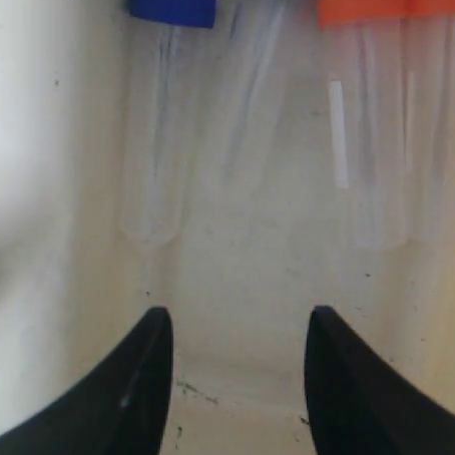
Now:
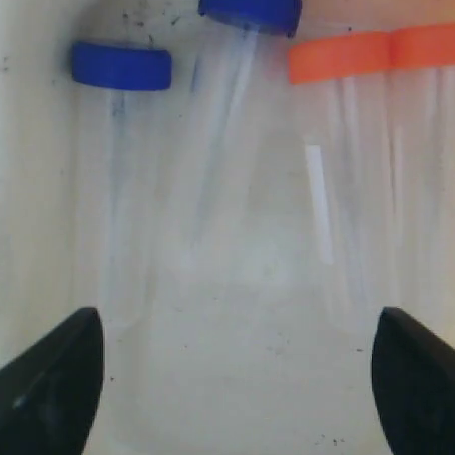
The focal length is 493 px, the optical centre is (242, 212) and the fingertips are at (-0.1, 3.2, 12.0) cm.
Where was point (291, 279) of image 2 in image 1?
[311, 208]
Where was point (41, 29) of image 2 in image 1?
out of view
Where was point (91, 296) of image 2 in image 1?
[135, 215]
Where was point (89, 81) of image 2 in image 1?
[144, 16]
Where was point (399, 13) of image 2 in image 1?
out of view
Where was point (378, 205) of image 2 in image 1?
[390, 143]
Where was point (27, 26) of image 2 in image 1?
out of view
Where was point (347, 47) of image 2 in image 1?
out of view
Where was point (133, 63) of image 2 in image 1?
[184, 1]
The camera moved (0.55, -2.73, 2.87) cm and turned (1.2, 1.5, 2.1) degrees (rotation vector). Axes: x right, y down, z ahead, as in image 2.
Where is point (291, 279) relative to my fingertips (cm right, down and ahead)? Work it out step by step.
Same point in image 1: (311, 208)
Lens distortion: small
Corrected for the turn = (311, 208) rotated by (-1.2, -1.5, -2.1) degrees = (298, 216)
Shift in y = 216 − 279 = -63 px
Pixels from centre = 216 − 212 = 4 px
Depth = (focal length × move down − pixels from centre × move ahead) ÷ shift = (493 × (-2.73) − 4 × 2.87) ÷ (-63) = (-1345.89 − 11.48) ÷ (-63) = -1357.37 ÷ (-63) = 21.5 cm
Right of the camera = (x − centre x) × depth ÷ focal length = (291 − 242) × 21.5 ÷ 493 = 2.1 cm
Down from the camera = (y − centre y) × depth ÷ focal length = (279 − 212) × 21.5 ÷ 493 = 2.9 cm
From the fingertips = (right, down, depth) − fingertips = (2.1, 2.9, 21.5) − (-0.1, 3.2, 12.0) = (2.2, -0.3, 9.5) cm
Would the fingertips close on that exact spot? no
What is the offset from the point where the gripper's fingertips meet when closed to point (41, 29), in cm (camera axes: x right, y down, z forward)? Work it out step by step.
Same point in image 1: out of view, so can't triangulate
Estimated depth ≈ 15.1 cm
Right of the camera = (x − centre x) × depth ÷ focal length = (41 − 242) × 15.1 ÷ 493 = -6.2 cm
Down from the camera = (y − centre y) × depth ÷ focal length = (29 − 212) × 15.1 ÷ 493 = -5.6 cm
From the fingertips = (right, down, depth) − fingertips = (-6.2, -5.6, 15.1) − (-0.1, 3.2, 12.0) = (-6.1, -8.8, 3.1) cm
Would the fingertips close on that exact spot? no
